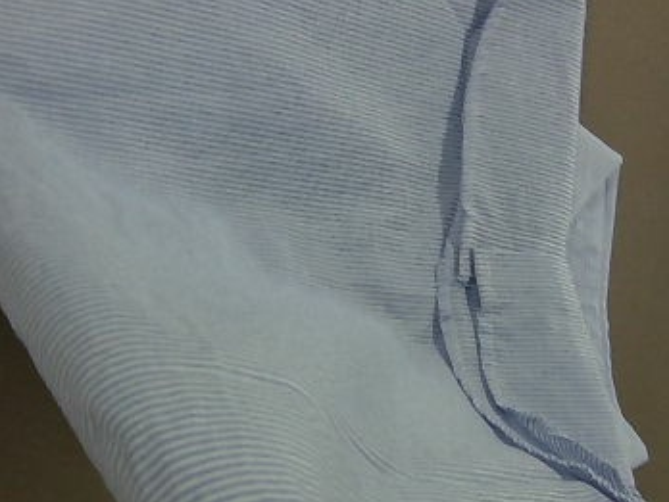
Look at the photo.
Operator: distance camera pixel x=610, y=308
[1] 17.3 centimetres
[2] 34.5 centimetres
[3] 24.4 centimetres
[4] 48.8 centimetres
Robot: [4]
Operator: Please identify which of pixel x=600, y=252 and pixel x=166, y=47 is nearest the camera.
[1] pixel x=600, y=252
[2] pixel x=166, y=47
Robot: [2]
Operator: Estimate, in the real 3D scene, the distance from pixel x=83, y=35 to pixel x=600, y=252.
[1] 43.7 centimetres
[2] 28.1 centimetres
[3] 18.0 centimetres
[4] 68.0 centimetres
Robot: [2]
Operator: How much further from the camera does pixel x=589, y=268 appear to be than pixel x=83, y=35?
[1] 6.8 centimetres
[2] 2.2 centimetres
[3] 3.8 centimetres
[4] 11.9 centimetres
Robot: [4]
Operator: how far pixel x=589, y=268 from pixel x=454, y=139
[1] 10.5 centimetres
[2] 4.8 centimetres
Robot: [1]
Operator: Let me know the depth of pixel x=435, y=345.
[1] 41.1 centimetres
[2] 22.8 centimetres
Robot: [1]
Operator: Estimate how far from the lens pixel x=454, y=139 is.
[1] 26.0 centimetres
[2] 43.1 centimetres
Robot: [2]
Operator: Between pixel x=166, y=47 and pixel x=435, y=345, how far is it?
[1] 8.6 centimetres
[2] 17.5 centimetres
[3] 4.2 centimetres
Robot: [2]
